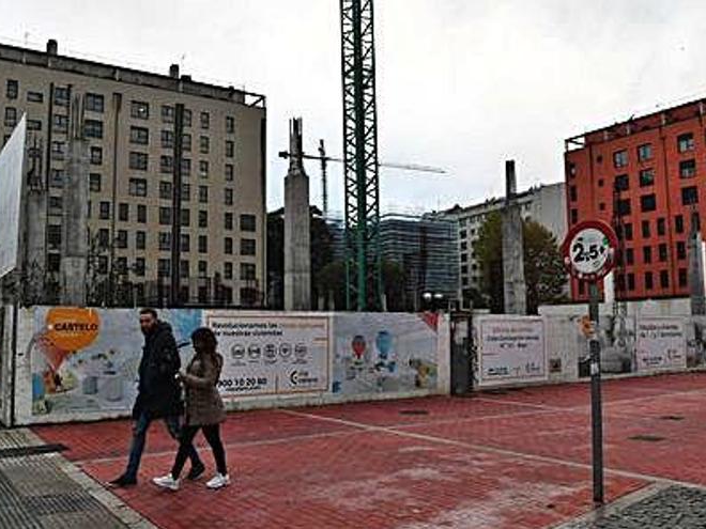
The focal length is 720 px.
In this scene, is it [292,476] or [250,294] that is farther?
[250,294]

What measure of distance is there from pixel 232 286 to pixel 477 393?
5690 centimetres

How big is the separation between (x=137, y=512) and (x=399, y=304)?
47.0 meters

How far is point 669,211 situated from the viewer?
62796mm

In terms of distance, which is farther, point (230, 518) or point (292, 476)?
point (292, 476)

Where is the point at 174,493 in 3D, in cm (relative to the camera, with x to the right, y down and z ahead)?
(-172, 221, 698)

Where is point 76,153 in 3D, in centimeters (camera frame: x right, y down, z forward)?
(-613, -246, 1599)

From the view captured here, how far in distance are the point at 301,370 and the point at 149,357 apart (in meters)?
7.88

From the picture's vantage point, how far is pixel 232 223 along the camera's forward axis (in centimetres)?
7379

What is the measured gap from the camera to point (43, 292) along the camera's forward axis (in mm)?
16223

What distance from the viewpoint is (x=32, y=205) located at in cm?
1810

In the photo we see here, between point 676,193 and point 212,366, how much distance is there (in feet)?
206

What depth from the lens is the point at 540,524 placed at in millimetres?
5949

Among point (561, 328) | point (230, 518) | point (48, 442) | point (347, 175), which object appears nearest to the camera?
point (230, 518)

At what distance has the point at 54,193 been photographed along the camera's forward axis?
203 feet

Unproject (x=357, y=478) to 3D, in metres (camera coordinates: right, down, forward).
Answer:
(0.05, 2.31, 7.78)

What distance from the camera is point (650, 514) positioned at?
613cm

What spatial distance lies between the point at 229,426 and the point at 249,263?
207 ft

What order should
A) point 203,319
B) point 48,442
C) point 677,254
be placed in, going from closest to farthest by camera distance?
point 48,442
point 203,319
point 677,254

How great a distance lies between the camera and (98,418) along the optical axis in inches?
488

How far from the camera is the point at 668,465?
27.5 ft

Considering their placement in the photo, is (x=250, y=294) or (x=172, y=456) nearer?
(x=172, y=456)

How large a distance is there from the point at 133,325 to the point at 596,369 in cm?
878
